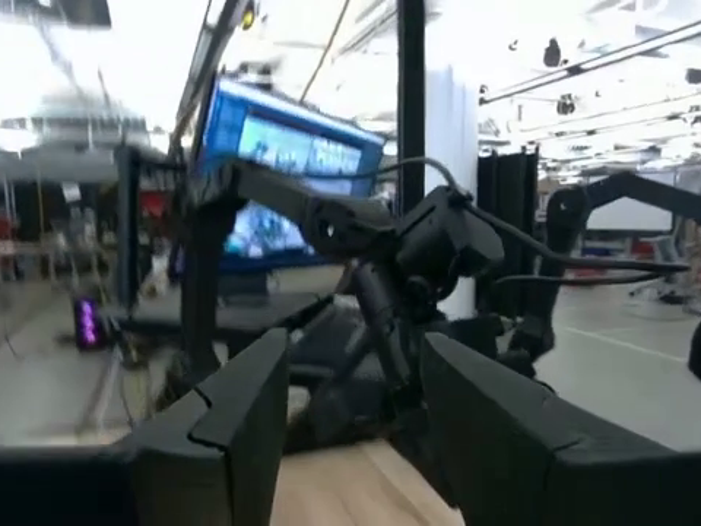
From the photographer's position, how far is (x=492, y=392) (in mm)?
77

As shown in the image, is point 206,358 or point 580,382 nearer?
point 206,358

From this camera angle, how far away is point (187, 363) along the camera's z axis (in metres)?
0.636

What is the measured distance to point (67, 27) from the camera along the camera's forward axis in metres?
4.234

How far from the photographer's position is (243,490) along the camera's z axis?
6.6 cm

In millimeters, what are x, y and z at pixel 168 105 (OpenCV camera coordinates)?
(-1892, -1632, 4778)

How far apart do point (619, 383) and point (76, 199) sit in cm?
502.5

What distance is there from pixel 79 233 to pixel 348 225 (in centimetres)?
522.0

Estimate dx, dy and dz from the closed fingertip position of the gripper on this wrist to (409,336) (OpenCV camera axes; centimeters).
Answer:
(4.6, 4.0, 28.1)

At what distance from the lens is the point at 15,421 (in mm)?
2596

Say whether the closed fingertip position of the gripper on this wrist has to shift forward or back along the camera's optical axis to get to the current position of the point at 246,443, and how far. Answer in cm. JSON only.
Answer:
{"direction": "back", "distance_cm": 4.4}

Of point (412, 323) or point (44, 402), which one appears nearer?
point (412, 323)

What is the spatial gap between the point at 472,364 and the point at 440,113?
4678 millimetres

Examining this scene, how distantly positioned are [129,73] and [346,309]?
172.44 inches

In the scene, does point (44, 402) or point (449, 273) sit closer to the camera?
point (449, 273)

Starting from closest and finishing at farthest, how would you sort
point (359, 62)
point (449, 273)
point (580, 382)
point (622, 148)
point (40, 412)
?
point (449, 273), point (40, 412), point (580, 382), point (359, 62), point (622, 148)

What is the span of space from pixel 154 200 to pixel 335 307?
1.811ft

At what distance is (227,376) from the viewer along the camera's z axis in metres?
0.079

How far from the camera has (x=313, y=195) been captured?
0.465 meters

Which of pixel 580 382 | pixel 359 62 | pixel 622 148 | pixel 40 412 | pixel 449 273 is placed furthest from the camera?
pixel 622 148

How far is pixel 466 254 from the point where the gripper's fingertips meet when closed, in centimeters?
27.8

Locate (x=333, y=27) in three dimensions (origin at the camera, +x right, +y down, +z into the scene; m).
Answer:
(-0.164, -2.198, 4.413)

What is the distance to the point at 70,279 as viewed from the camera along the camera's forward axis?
4.797 metres

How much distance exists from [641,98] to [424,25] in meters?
5.212

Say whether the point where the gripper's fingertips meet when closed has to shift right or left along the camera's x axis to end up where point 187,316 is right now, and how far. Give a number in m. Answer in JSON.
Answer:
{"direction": "left", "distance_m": 0.222}

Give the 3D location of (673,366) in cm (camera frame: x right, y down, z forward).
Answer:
(221.7, 71.0, 340.8)

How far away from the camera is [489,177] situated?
477.8cm
